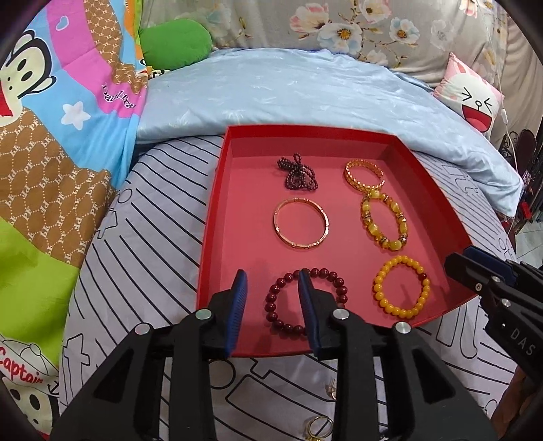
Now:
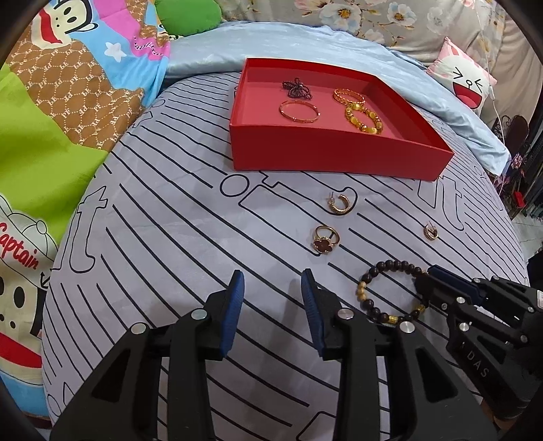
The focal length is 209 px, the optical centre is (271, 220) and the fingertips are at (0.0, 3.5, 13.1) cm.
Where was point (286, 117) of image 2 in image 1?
[283, 242]
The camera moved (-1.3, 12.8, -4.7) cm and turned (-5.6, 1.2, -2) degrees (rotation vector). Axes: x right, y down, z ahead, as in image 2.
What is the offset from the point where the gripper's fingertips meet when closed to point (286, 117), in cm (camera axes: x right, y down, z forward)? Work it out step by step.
Match in image 1: (283, 242)
Lens distortion: too large to triangulate
Estimated depth ~ 23.8 cm
Right of the camera ~ 1.9 cm
Down from the camera ~ -12.8 cm
Offset = (right, down, depth) - fingertips = (1.9, -12.8, 23.8) - (0.0, 3.5, 13.1) = (1.9, -16.3, 10.7) cm
If I closed now, would that point be between the fingertips? no
